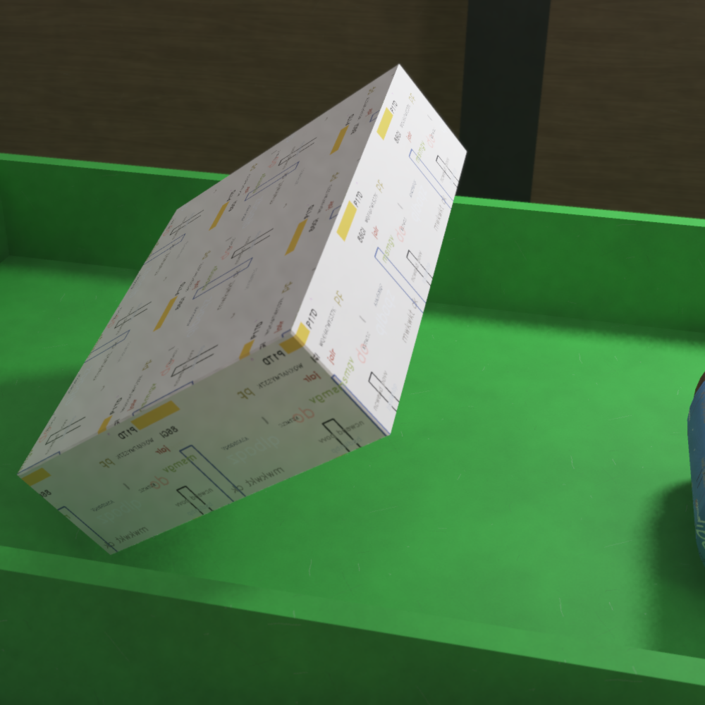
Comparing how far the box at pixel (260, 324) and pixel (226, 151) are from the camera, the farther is pixel (226, 151).
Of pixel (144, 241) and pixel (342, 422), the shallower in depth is pixel (342, 422).
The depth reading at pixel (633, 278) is 708 millimeters.
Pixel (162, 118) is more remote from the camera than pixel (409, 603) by 2430 millimeters.
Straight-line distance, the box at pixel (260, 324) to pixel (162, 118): 2616 millimeters.
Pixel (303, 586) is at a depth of 499 millimeters.
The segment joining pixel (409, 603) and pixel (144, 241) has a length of 376 millimeters.
